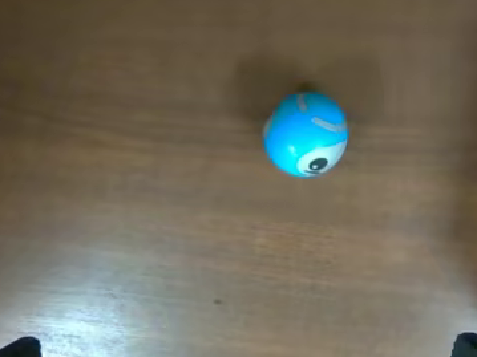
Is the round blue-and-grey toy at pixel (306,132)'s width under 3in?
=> Yes
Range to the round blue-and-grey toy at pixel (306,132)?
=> 28.6cm
